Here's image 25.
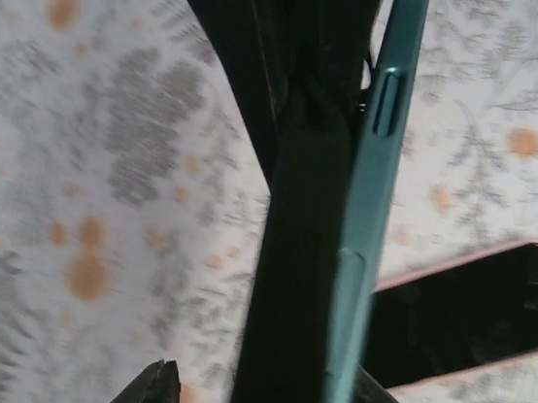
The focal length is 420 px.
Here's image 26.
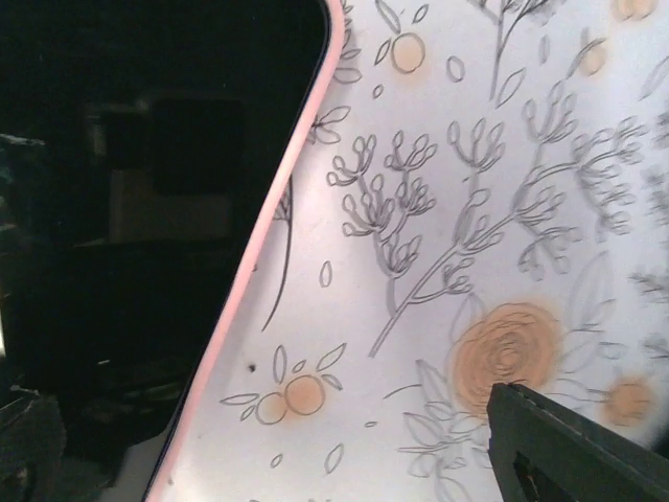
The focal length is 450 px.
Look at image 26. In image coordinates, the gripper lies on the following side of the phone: right.
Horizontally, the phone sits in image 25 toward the right.
